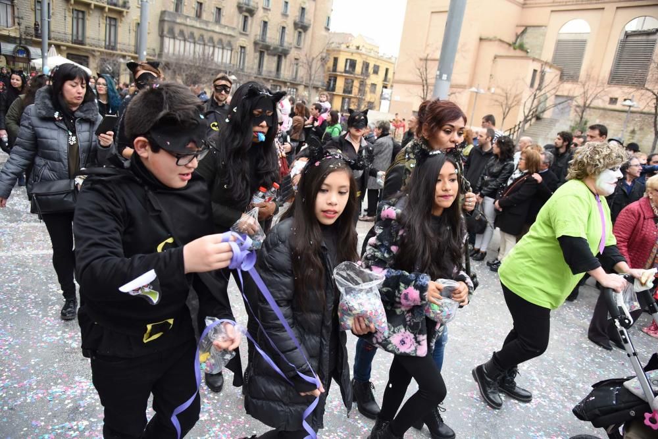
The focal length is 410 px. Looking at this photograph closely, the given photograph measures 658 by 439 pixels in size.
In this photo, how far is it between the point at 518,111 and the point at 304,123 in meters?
25.5

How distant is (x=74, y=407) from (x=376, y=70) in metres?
72.7

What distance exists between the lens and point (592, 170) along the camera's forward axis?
2.90m

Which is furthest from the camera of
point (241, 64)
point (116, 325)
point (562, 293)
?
point (241, 64)

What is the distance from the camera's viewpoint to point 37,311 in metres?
3.64

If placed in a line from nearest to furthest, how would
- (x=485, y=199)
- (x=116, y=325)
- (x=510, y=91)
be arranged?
1. (x=116, y=325)
2. (x=485, y=199)
3. (x=510, y=91)

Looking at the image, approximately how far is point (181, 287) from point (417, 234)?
139 cm

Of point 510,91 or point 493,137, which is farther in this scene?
point 510,91

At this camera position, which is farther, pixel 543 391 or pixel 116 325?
pixel 543 391

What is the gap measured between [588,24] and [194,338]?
36091 mm

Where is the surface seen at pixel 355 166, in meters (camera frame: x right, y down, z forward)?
(0.15, -0.30, 2.34)

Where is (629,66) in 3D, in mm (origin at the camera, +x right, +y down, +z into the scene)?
(19864, -10139, 27297)

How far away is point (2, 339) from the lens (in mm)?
3209

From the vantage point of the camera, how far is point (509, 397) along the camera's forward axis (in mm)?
3477

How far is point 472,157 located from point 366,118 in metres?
2.39

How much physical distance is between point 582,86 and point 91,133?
32.2 metres

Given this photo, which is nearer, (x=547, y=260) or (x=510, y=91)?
(x=547, y=260)

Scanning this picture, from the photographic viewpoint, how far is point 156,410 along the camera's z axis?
195 cm

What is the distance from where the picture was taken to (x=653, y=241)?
174 inches

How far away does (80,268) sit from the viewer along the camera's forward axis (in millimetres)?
1431

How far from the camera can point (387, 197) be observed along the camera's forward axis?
3.30m

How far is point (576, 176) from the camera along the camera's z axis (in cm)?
306

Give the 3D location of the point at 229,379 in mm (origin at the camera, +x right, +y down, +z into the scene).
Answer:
(-776, 1245, 3215)
